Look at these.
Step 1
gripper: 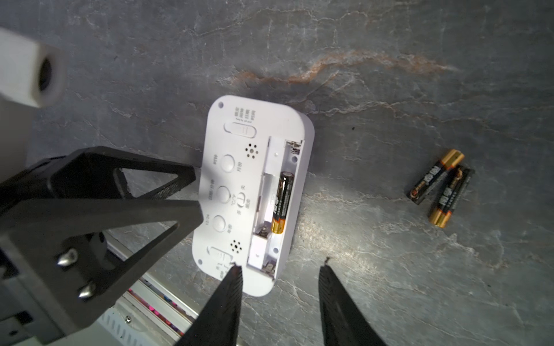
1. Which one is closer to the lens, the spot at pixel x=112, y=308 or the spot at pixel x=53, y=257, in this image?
spot at pixel x=53, y=257
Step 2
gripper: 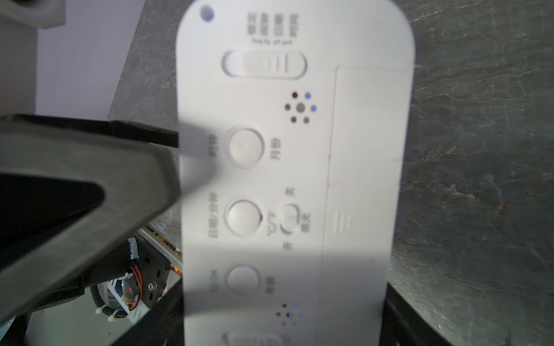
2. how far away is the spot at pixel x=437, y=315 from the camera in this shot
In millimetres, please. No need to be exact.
162
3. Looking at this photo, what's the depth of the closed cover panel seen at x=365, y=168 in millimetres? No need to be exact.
63
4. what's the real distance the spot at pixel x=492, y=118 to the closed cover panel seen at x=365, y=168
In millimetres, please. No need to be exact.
188
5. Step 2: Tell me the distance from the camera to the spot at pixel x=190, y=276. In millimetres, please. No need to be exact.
70
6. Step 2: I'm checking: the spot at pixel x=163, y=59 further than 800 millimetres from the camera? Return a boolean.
False
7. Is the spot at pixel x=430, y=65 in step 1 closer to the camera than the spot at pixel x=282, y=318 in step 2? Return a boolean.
False
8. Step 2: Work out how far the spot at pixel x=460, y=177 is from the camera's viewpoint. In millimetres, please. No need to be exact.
168
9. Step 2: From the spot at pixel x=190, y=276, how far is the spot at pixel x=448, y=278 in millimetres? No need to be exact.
203
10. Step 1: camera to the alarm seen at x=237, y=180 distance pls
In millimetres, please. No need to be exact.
143
